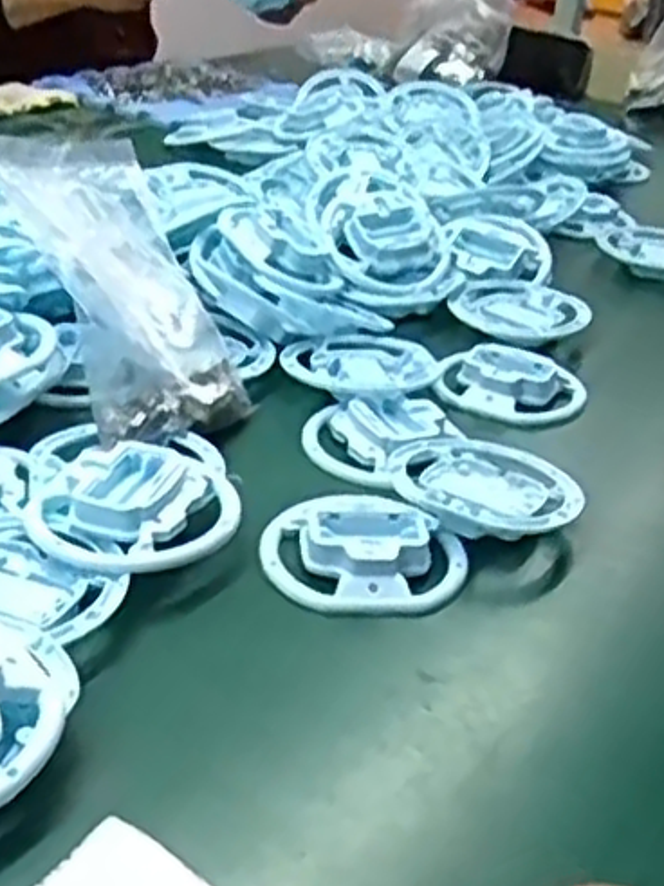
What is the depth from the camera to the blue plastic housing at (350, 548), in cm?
53.6
